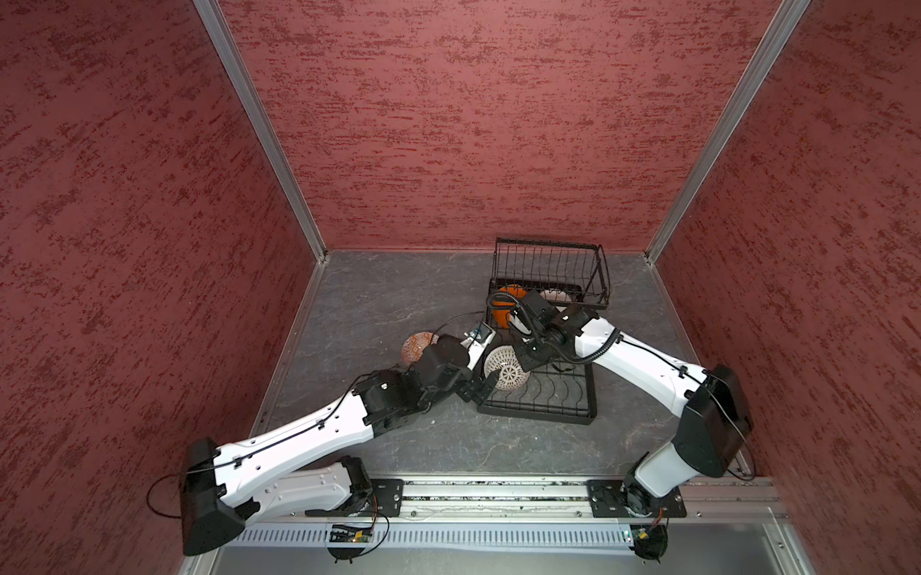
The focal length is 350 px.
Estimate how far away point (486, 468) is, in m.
0.796
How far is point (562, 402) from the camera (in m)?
0.881
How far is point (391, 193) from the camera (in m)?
1.084
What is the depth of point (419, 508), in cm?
74.4
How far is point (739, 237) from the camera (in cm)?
87.8
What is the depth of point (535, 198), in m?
1.095
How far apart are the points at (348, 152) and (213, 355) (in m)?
0.609
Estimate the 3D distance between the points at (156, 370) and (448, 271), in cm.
77.3
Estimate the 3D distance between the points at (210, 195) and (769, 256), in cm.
124.8
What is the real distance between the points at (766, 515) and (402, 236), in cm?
119.9
